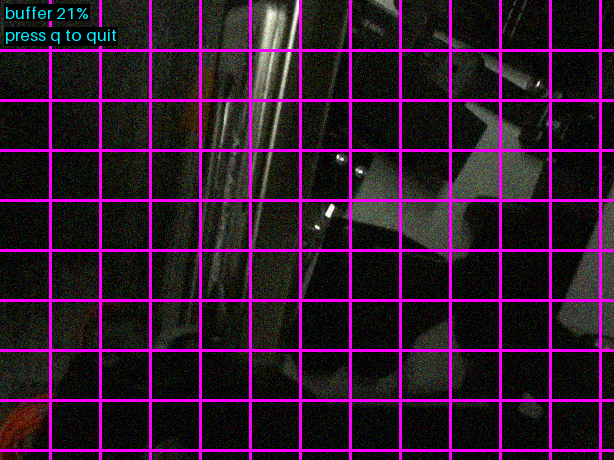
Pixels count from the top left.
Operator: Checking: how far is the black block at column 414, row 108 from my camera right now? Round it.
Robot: The black block at column 414, row 108 sits about 23 cm away.
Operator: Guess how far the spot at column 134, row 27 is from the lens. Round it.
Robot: Its depth is about 89 cm.
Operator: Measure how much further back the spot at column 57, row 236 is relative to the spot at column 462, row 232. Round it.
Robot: I'd say 68 cm.
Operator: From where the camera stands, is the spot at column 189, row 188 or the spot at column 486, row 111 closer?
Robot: The spot at column 486, row 111, it seems.
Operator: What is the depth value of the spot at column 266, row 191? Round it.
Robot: 14 cm, roughly.
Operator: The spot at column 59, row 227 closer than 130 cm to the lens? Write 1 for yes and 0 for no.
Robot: 1
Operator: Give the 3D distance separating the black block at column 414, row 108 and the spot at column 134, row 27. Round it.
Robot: Around 84 cm, point to point.
